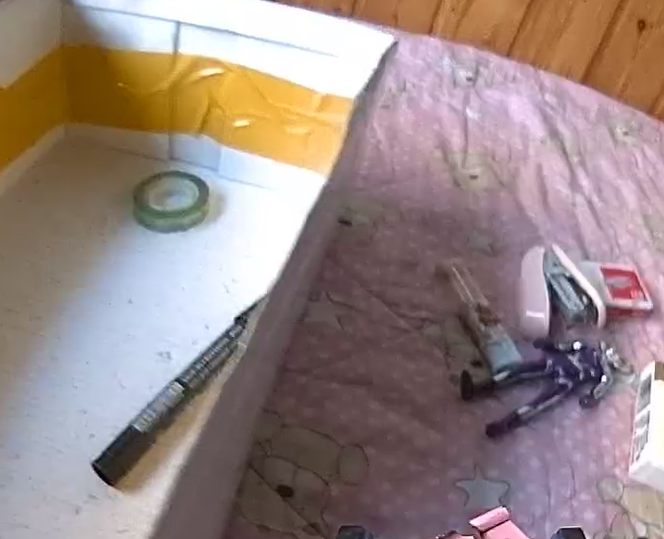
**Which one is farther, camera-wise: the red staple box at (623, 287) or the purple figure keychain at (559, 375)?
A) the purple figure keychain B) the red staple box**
B

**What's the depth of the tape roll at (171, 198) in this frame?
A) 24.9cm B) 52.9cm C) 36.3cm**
C

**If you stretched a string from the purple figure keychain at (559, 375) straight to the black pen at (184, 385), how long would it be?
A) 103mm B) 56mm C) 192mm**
C

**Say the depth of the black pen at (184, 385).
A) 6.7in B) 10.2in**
B

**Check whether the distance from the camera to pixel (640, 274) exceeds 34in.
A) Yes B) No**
B

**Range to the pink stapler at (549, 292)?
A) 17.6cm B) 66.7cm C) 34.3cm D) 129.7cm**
C

